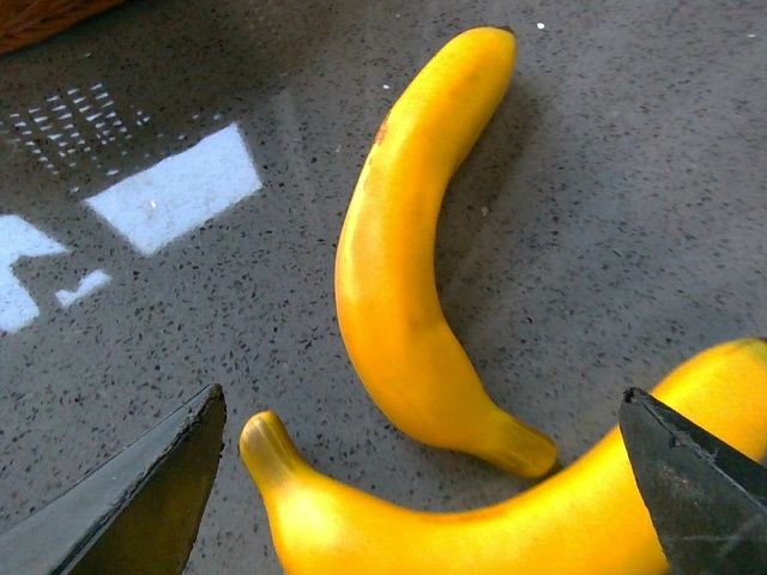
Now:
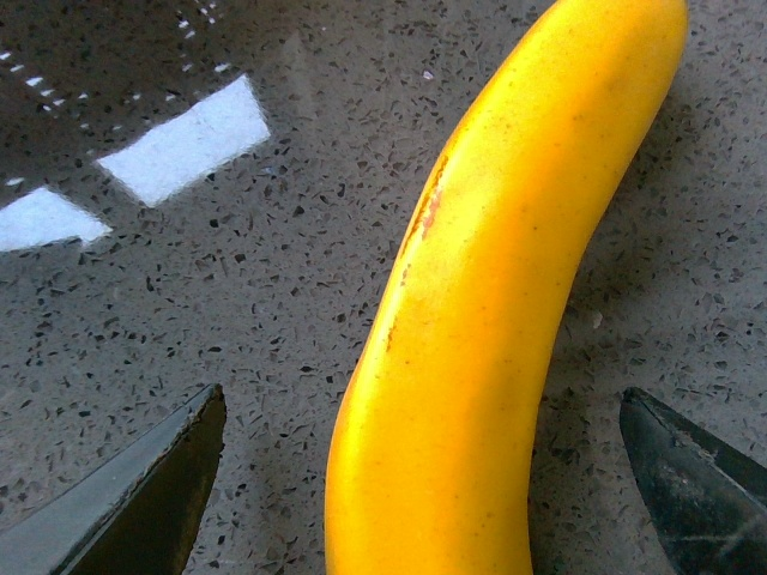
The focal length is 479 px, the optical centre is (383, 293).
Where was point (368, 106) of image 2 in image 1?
[352, 103]
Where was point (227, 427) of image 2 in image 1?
on the gripper
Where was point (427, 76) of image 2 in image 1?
[385, 87]
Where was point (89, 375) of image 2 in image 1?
[200, 245]
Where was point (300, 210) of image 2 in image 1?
[315, 158]
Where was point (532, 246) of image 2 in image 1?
[431, 148]
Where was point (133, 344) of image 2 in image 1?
[224, 229]
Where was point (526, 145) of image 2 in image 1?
[427, 104]
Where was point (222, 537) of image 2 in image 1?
[278, 325]
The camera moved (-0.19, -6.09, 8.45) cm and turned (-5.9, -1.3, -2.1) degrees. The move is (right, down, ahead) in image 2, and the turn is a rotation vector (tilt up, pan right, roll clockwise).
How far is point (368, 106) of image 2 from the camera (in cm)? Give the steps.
In image 1: (352, 103)
Lens distortion: small
Without the rotation = (352, 103) rotated by (5.9, 1.3, 2.1) degrees = (370, 43)
Parallax in y = 43 - 106 = -63 px
Pixels from centre = 43 - 293 = -250 px
Depth = (focal length * move down - pixels from centre * move ahead) / parallax = (479 * (-6.09) - (-250) * 8.45) / (-63) = (-2917.11 - (-2112.5)) / (-63) = -804.61 / (-63) = 12.8 cm
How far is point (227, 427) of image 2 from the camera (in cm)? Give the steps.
In image 1: it moves with the camera, so can't triangulate
Estimated depth ≈ 10.7 cm
